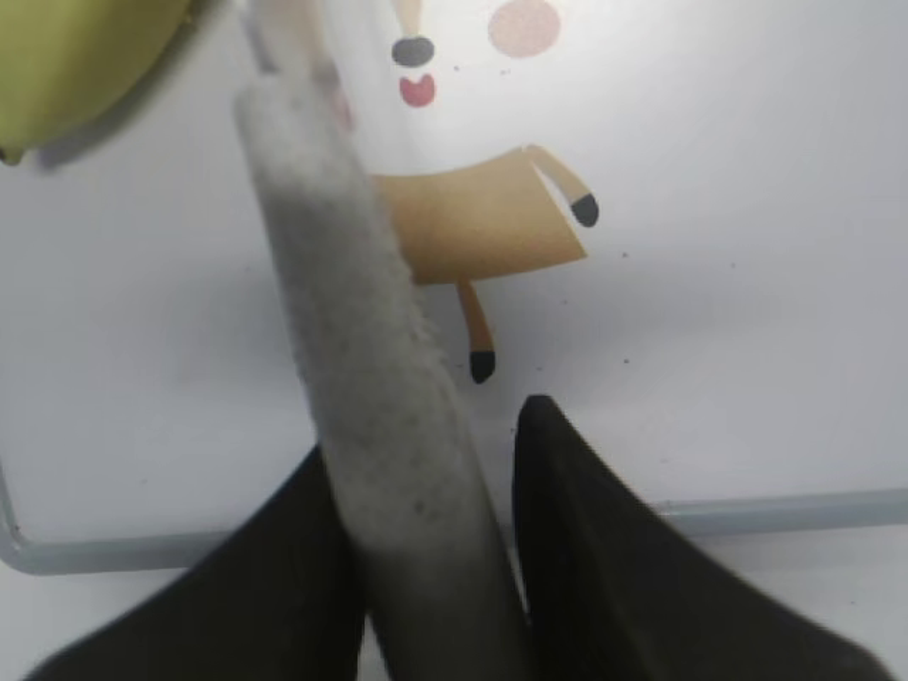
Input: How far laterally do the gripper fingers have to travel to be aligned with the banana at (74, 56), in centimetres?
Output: 6.2 centimetres to the left
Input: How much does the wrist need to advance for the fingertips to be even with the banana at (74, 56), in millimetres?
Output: Approximately 26 millimetres
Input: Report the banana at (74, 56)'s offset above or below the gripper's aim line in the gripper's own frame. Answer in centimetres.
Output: 6.4 centimetres up
